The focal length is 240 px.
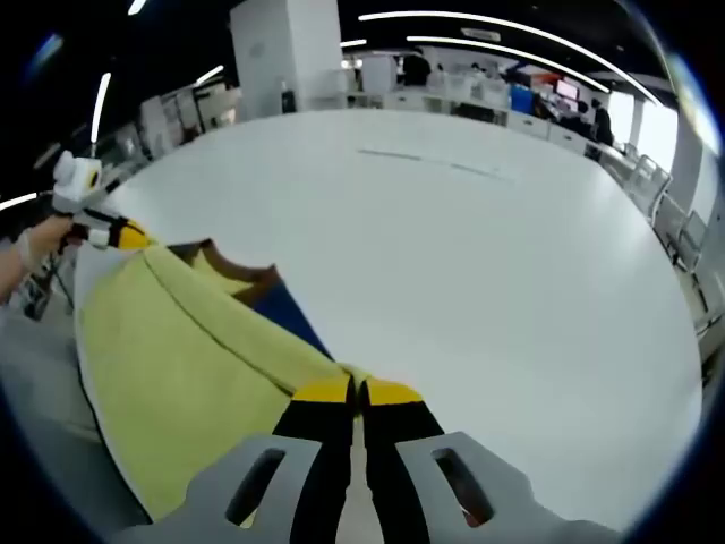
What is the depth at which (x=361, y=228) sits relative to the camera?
0.24 meters

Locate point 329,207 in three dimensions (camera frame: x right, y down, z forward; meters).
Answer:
(-0.035, -0.075, 0.275)

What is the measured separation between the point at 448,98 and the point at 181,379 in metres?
2.43

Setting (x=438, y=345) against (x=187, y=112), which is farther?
(x=187, y=112)

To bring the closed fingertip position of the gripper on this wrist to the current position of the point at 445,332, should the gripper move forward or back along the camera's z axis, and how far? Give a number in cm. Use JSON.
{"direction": "forward", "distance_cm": 2.3}

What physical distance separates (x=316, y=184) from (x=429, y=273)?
22.1 cm

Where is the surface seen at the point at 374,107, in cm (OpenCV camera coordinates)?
(19.8, -211.6, 256.2)

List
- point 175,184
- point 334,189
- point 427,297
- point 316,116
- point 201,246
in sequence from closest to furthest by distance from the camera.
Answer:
point 427,297 → point 201,246 → point 334,189 → point 175,184 → point 316,116

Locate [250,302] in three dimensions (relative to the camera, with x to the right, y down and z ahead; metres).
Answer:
(-0.085, 0.024, 0.175)

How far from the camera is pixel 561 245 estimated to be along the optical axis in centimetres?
20.2

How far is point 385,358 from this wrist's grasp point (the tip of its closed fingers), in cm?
1.6

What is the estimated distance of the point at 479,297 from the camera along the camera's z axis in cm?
16.8

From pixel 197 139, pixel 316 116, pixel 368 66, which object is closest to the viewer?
pixel 316 116

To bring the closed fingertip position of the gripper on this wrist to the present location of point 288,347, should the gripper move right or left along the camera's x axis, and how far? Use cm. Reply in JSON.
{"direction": "left", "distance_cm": 5.6}

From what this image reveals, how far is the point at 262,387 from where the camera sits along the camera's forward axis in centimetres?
13.0

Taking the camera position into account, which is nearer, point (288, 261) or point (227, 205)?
point (288, 261)

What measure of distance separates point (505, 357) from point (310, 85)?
121.31 inches

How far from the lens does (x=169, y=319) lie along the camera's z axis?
16.7cm

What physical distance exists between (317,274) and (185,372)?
0.445ft

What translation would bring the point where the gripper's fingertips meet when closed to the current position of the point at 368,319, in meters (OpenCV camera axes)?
(-0.005, -0.023, 0.037)

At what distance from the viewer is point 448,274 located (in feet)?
0.61

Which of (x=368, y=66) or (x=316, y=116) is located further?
(x=368, y=66)

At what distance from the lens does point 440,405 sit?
0.12 m

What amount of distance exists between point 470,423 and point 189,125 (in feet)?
21.40

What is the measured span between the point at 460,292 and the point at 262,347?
149 millimetres

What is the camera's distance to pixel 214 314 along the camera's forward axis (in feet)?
0.53

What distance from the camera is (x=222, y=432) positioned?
10.4 cm
